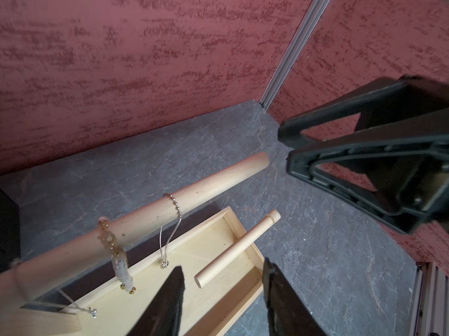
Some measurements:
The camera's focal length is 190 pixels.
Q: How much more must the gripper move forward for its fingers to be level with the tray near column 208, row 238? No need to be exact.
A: Roughly 22 centimeters.
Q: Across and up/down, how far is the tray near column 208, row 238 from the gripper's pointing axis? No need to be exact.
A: 3 centimeters to the left and 21 centimeters down.
